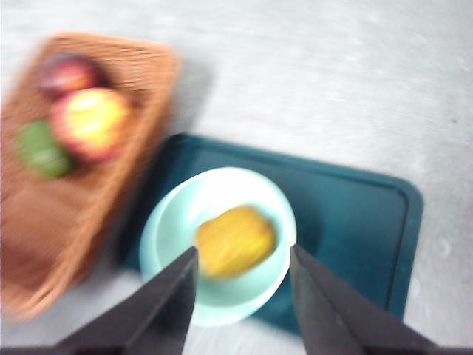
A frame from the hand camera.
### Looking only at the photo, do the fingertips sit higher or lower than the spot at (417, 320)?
higher

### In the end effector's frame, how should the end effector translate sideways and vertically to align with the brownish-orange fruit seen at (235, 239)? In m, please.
0.006 metres left, 0.072 metres down

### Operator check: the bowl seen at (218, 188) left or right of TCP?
left

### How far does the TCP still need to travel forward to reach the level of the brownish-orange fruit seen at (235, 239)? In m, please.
about 0.127 metres

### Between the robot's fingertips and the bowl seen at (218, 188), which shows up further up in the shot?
the bowl seen at (218, 188)

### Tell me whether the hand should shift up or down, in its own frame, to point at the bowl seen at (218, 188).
down

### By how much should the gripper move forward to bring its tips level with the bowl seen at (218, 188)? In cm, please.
about 16.9 centimetres

